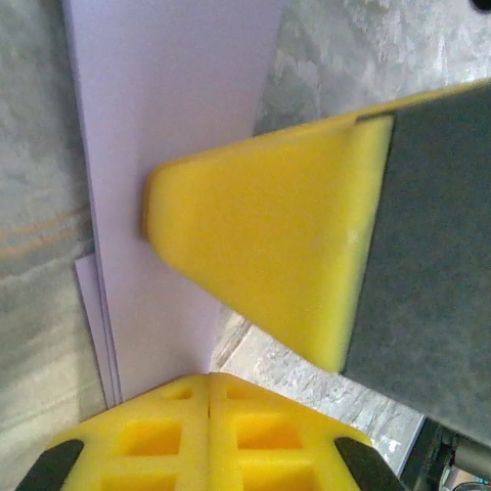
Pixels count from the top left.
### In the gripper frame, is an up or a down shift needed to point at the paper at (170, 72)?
Move the gripper up.

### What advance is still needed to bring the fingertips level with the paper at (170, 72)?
It's 1.3 cm.

